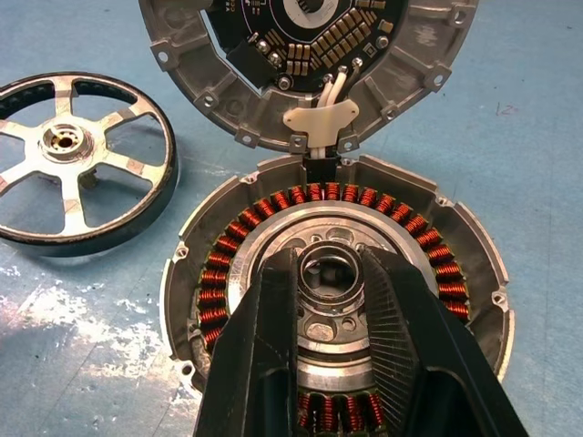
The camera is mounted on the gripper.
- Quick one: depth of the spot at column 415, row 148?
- Depth: 18.0 centimeters.
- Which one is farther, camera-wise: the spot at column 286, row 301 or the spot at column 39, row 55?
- Probably the spot at column 39, row 55.
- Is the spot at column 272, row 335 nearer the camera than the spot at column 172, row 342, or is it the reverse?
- Looks like the spot at column 272, row 335.
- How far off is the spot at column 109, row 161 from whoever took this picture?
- Roughly 14.7 centimeters.
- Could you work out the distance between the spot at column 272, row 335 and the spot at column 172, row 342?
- It's about 4.3 centimeters.
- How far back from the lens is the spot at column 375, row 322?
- It's about 8.9 centimeters away.
